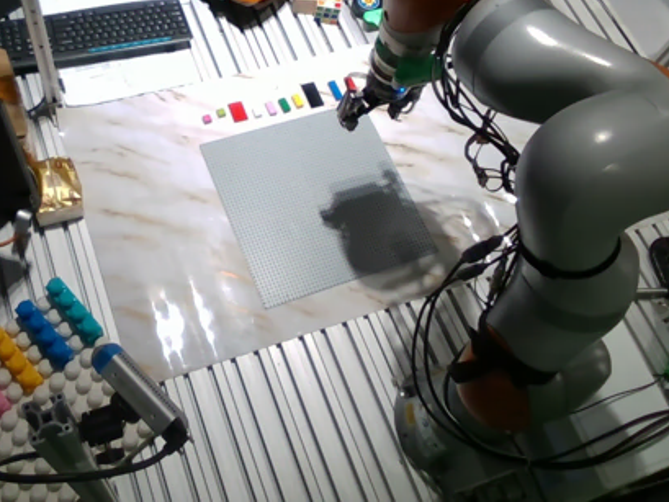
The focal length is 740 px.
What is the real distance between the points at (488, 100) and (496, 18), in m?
0.093
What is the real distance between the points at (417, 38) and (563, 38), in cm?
27.7
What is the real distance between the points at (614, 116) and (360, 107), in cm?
58.9
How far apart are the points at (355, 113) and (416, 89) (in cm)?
11.2
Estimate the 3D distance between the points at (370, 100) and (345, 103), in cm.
4.3
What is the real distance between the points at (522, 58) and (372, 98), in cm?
44.3
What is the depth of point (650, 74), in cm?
76.4
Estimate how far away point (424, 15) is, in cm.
100.8
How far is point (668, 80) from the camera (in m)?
0.751
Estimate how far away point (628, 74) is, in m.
0.774
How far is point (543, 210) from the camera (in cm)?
73.7
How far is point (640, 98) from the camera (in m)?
0.727
